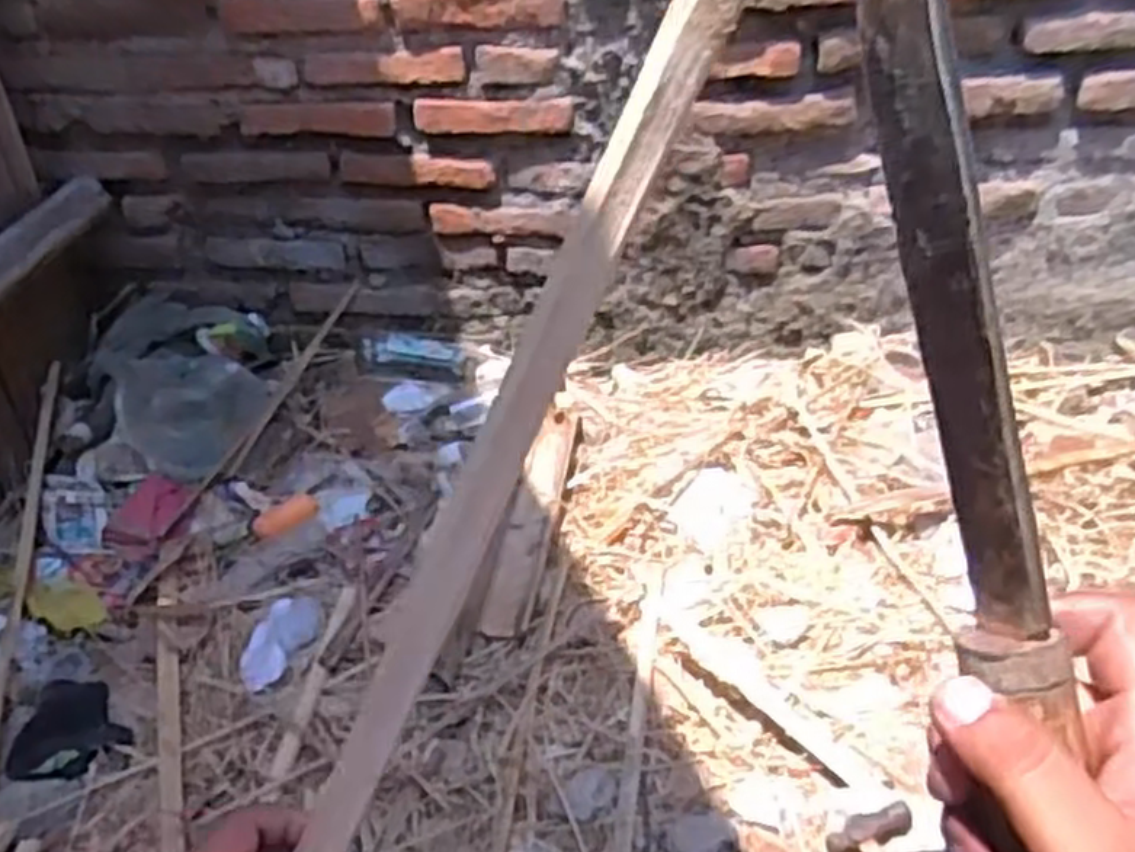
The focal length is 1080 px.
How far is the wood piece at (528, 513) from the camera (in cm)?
127.8
